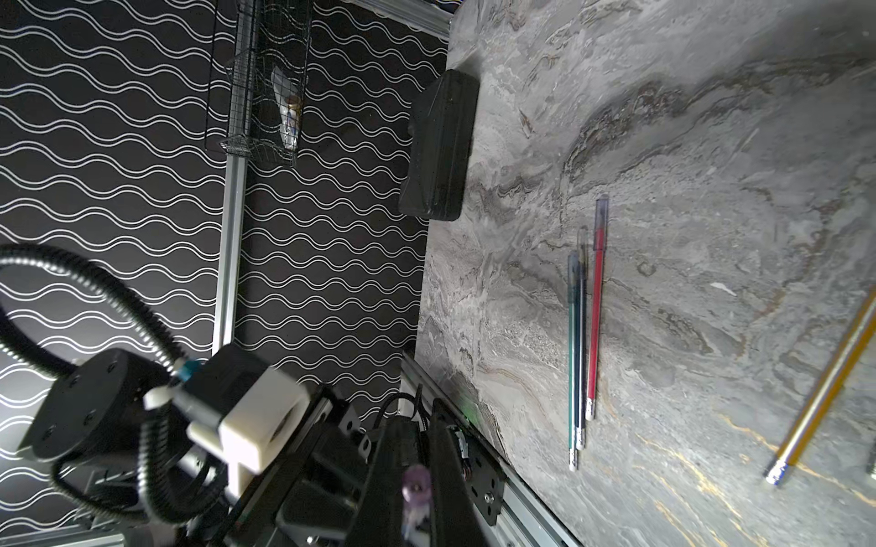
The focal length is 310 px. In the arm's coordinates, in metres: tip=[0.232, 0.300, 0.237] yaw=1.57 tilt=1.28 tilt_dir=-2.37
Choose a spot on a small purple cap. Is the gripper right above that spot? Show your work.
Small purple cap: at (415, 475)
Going straight down, the gripper lands at: (777, 408)
Gap right in the image ≈ 0.016 m (as if seen from straight overhead; perspective puts the point's pixel left of the landing spot)
Gap up in the image ≈ -0.003 m
Image right, in the arm's axes = (cos(yaw), sin(yaw)) = (cos(1.57), sin(1.57)) = (0.001, 1.000)
Image up, in the arm's axes = (-sin(yaw), cos(yaw)) = (-1.000, 0.001)
Move = gap right * image right + gap up * image up = 0.016 * (0.001, 1.000) + (-0.003) * (-1.000, 0.001) = (0.003, 0.016) m
New position = tip + move = (0.232, 0.300) + (0.003, 0.016) = (0.235, 0.316) m
Length of the move = sqrt(0.003^2 + 0.016^2) = 0.016 m
Lined up (within 0.02 m)? 0.016 < 0.02, so yes
